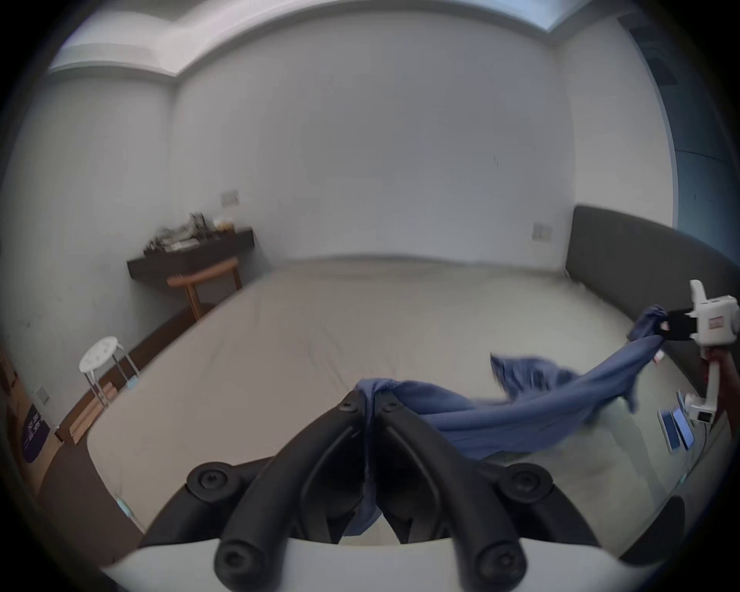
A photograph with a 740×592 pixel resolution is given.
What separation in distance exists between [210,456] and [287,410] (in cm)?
19.3

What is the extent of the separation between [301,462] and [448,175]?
1387 mm

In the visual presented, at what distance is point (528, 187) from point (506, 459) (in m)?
1.48

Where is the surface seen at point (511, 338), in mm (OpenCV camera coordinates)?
(445, 130, 592)

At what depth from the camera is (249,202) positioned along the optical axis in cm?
129.7

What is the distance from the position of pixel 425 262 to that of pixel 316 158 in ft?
3.07

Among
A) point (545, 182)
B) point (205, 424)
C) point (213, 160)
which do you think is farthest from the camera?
point (213, 160)

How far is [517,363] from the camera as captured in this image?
47.8 centimetres

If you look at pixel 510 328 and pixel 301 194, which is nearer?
pixel 510 328

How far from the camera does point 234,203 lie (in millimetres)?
1305

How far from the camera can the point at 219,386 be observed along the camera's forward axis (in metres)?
0.43

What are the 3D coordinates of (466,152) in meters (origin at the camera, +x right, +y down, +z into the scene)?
(0.569, -0.853, 1.026)

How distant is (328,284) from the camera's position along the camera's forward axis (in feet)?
3.31

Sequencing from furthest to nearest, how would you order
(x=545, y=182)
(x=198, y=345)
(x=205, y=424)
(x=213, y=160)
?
(x=213, y=160), (x=545, y=182), (x=198, y=345), (x=205, y=424)

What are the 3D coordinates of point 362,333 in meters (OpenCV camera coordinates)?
(-0.024, 0.111, 0.649)

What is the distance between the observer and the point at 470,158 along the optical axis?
1.04 meters

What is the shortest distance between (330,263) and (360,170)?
1.954 feet

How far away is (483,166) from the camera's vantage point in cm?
104.6

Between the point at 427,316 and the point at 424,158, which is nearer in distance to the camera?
the point at 427,316

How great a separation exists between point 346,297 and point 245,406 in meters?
0.57

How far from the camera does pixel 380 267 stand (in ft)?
4.01

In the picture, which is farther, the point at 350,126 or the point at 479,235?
the point at 479,235

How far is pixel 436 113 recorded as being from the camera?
947 millimetres
